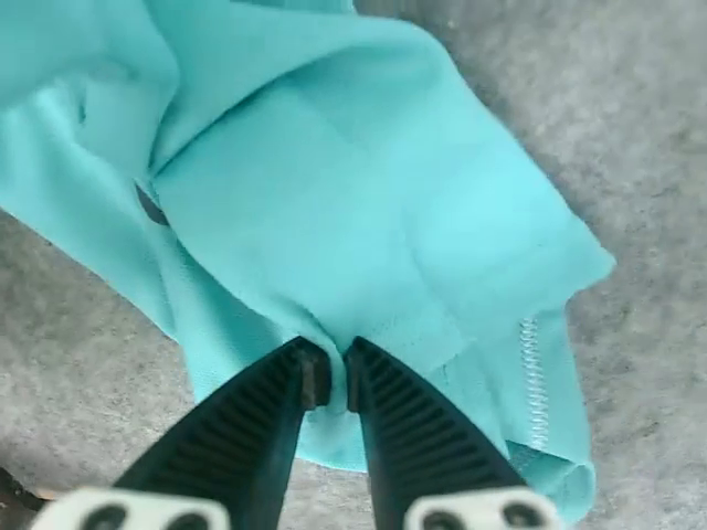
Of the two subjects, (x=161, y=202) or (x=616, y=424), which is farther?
(x=616, y=424)

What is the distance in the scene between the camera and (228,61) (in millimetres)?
117

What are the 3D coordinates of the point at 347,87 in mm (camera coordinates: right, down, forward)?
(-4, -43, 119)

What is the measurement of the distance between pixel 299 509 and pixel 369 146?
0.191 meters

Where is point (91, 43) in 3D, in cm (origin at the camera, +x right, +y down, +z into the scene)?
(-6.0, -4.9, 10.9)

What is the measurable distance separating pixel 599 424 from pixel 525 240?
110 millimetres

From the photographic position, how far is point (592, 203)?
0.158 metres

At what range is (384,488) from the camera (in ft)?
0.282

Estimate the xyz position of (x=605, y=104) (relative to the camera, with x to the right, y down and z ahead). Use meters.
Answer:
(0.069, -0.046, 0.143)

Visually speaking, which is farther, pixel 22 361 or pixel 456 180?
pixel 22 361

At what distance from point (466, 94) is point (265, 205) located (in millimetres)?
57

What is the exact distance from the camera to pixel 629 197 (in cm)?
15.6

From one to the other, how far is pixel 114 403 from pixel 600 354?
19.8 centimetres

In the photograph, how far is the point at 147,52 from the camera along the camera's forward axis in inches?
4.48

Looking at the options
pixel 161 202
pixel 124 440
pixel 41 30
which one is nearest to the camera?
pixel 41 30

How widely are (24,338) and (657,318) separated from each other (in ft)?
0.784

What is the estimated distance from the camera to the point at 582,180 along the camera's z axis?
0.154m

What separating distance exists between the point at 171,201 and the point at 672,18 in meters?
0.140

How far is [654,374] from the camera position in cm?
19.0

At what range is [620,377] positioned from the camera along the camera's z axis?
0.191 meters

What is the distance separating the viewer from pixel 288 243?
12.9 centimetres

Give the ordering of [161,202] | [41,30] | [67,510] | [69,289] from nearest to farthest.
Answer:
[67,510]
[41,30]
[161,202]
[69,289]

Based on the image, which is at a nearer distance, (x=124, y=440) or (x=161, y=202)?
(x=161, y=202)
